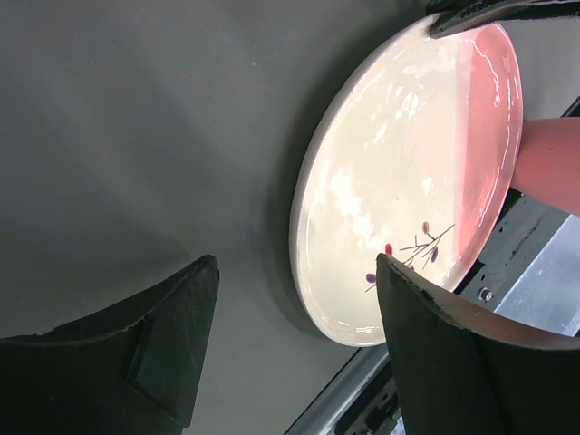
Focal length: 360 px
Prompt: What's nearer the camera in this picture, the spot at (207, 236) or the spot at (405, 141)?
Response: the spot at (207, 236)

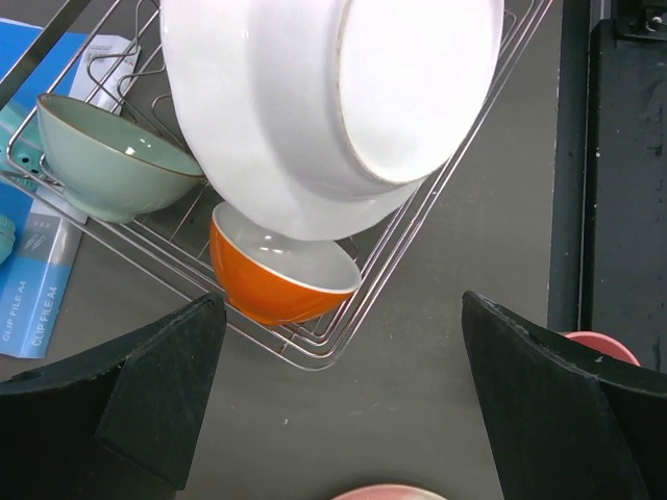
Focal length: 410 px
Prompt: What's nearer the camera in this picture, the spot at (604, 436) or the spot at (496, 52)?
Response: the spot at (604, 436)

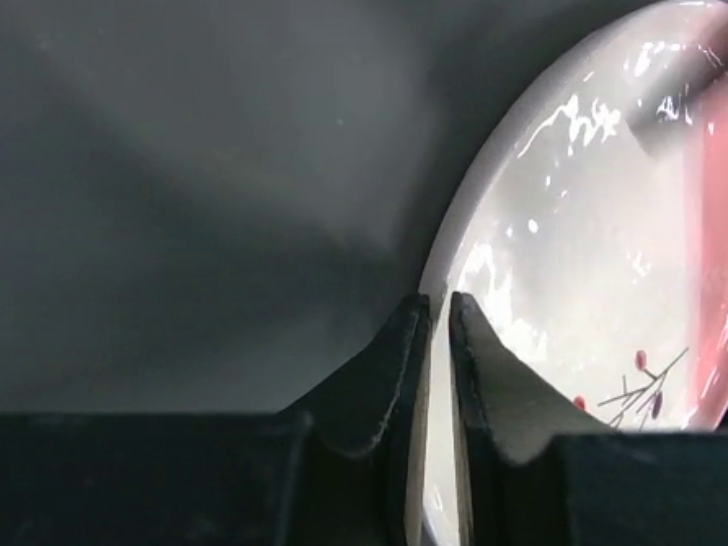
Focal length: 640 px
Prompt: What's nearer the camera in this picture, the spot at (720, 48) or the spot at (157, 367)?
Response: the spot at (157, 367)

